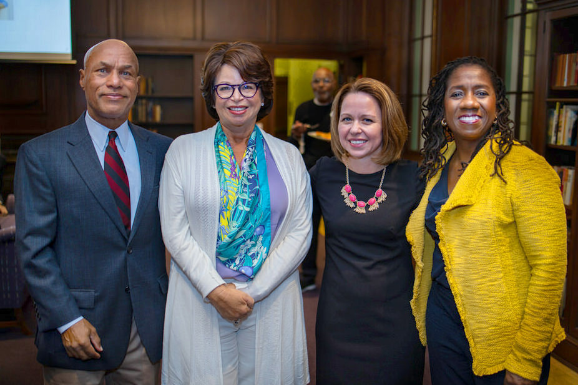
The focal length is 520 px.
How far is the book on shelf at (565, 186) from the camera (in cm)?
342.8
